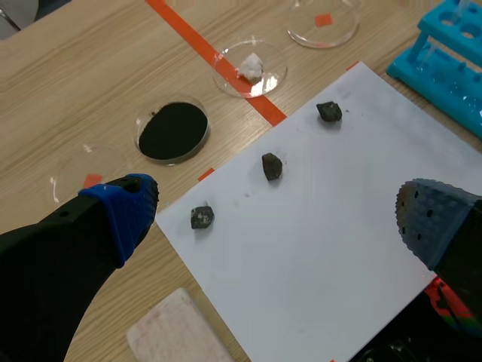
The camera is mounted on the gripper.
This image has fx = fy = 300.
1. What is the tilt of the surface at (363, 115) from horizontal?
1 degree.
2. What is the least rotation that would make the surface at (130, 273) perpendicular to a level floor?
90 degrees.
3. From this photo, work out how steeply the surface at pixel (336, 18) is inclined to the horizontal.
1 degree.
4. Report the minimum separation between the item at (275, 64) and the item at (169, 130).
0.032 m.
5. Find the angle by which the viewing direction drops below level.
66 degrees.
